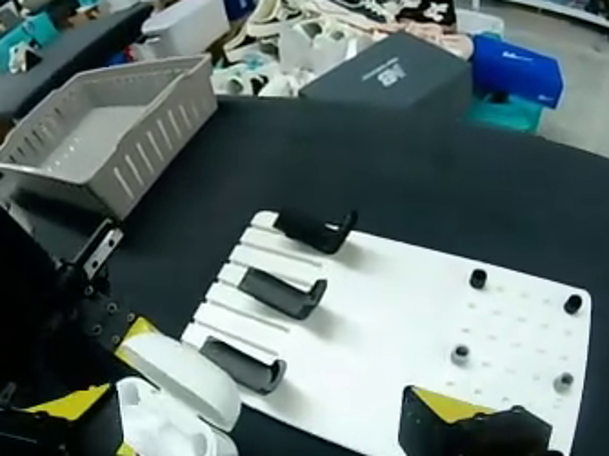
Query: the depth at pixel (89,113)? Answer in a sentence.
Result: The estimated depth of pixel (89,113) from the camera is 24.3 inches.
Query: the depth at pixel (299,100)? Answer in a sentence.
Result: The estimated depth of pixel (299,100) from the camera is 18.9 inches.
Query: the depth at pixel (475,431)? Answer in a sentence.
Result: The estimated depth of pixel (475,431) from the camera is 2.9 inches.
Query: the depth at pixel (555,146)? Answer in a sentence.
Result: The estimated depth of pixel (555,146) from the camera is 13.7 inches.
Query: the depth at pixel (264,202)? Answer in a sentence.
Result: The estimated depth of pixel (264,202) from the camera is 14.6 inches.
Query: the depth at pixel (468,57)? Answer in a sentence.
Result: The estimated depth of pixel (468,57) from the camera is 35.4 inches.
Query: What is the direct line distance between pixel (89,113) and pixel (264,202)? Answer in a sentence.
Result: Pixel (89,113) and pixel (264,202) sit about 18.8 inches from each other.
